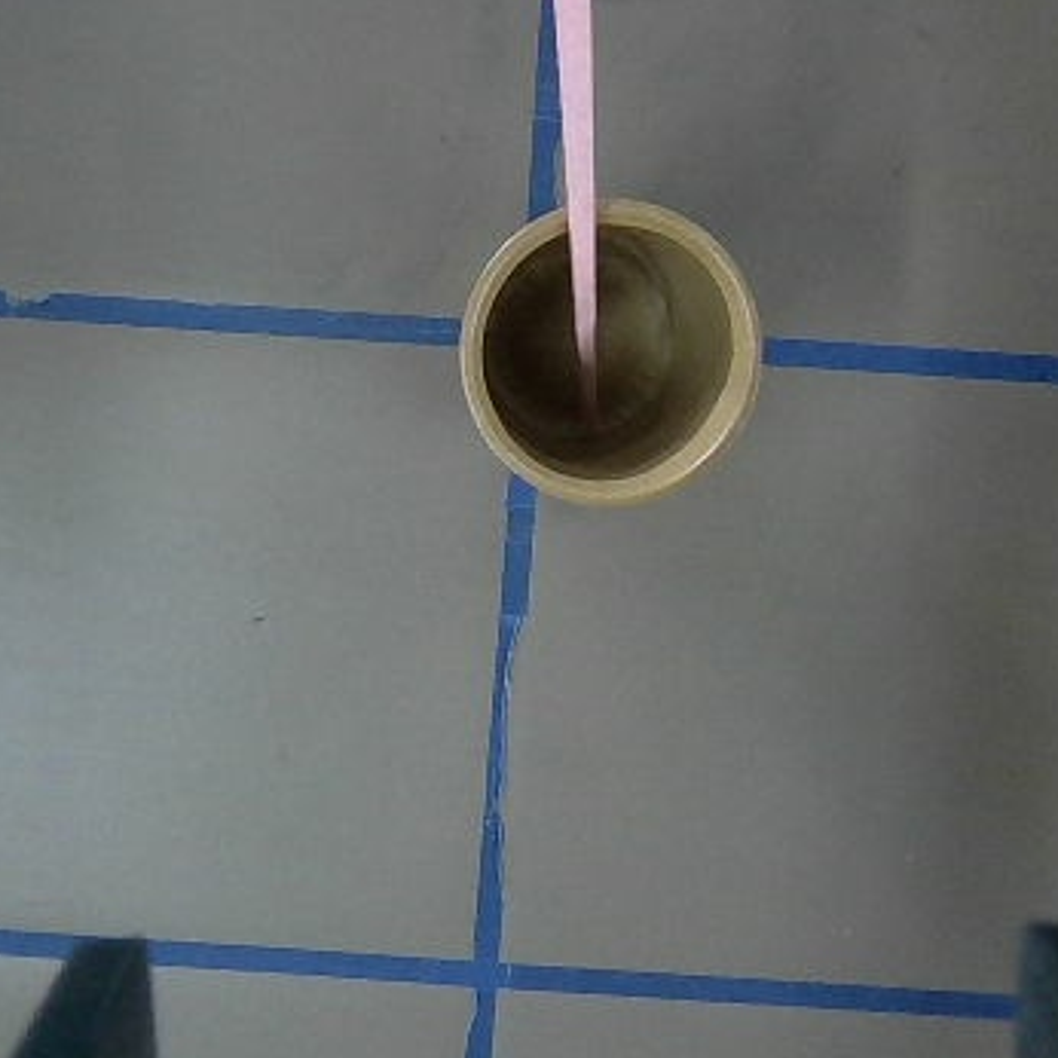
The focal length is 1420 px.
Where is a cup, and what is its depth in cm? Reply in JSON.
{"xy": [692, 371], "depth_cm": 44.6}
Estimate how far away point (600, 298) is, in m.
0.50
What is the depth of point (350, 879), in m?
0.53
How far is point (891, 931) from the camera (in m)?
0.53
